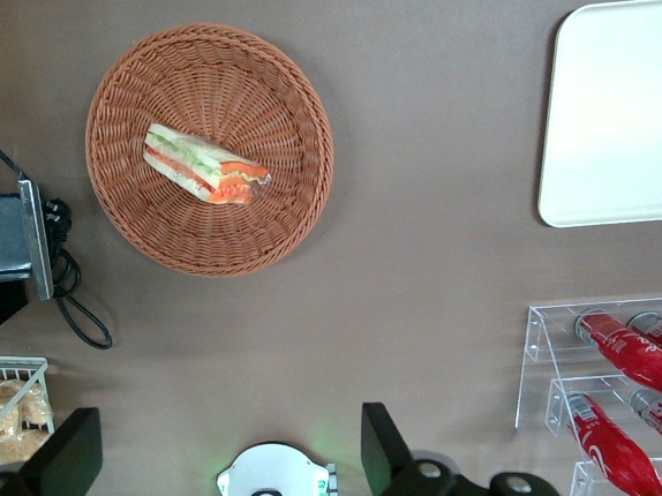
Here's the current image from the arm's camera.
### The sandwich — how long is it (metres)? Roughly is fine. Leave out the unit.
0.14

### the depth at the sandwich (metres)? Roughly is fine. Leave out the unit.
0.47

